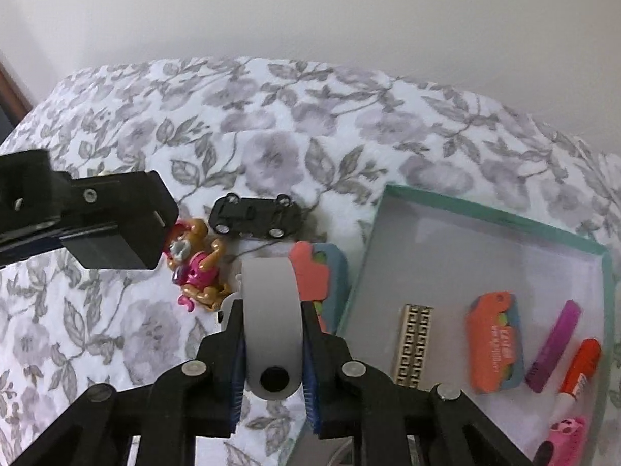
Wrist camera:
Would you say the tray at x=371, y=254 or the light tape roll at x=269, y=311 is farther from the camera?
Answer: The more distant is the tray.
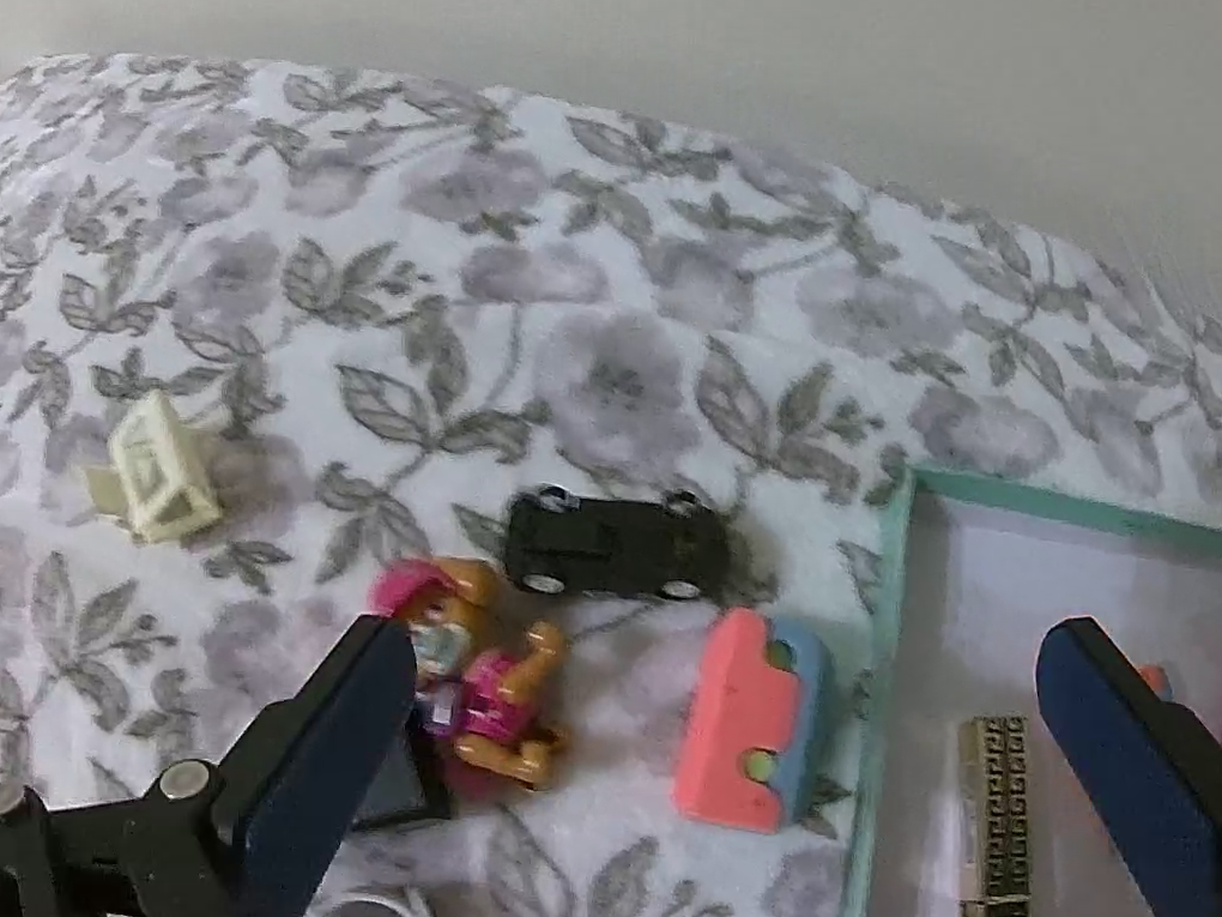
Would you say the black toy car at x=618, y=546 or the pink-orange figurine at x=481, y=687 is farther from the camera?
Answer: The more distant is the black toy car.
